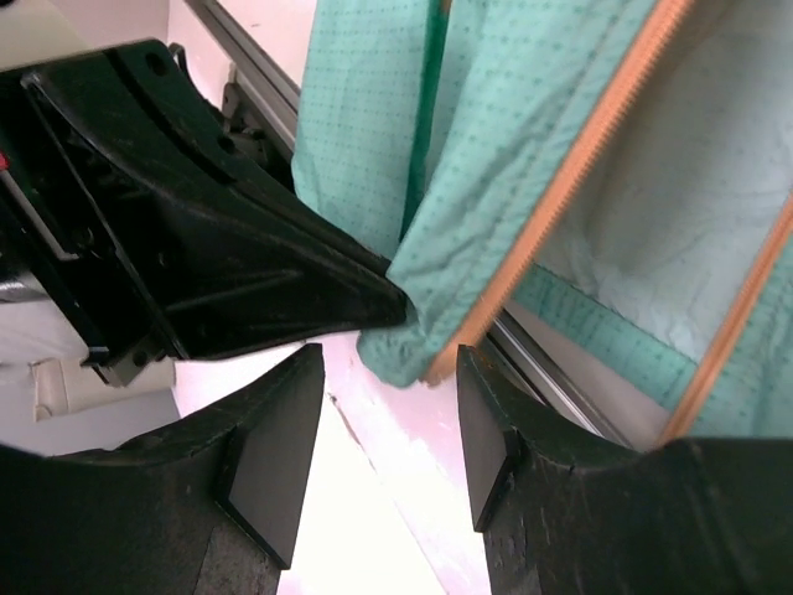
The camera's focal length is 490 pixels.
For this frame, decide whether the end effector is aligned with the narrow orange zipper at pixel (x=664, y=19) to within 1.7 in. (yes/no)
Answer: no
Along the gripper's pointing direction, would the narrow orange zipper at pixel (x=664, y=19) lie beyond a 0.7 in advance? (yes/no)
Answer: yes
